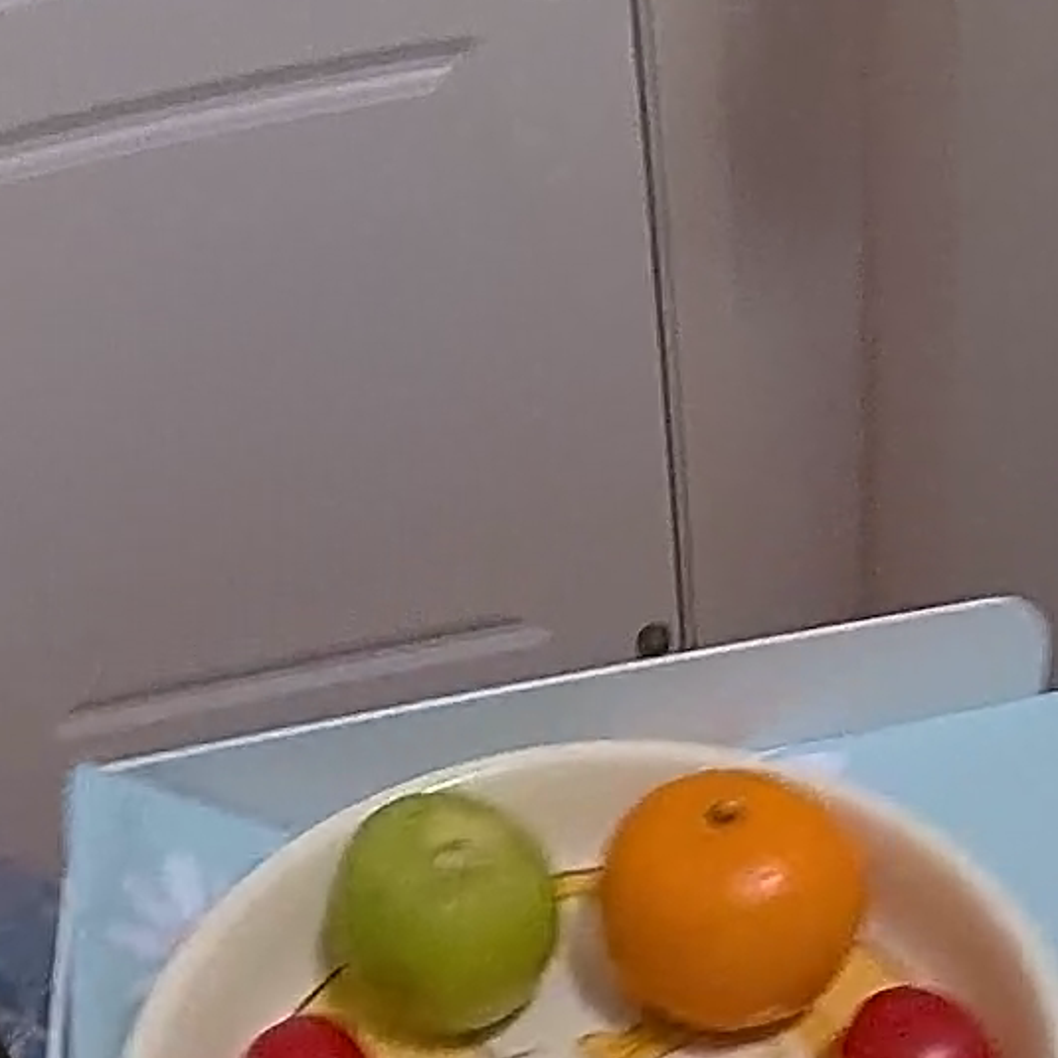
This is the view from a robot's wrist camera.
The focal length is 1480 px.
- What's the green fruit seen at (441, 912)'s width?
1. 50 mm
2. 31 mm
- 1. 50 mm
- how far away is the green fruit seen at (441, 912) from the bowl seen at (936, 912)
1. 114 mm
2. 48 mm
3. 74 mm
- 1. 114 mm
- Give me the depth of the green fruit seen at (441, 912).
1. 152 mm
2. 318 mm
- 2. 318 mm
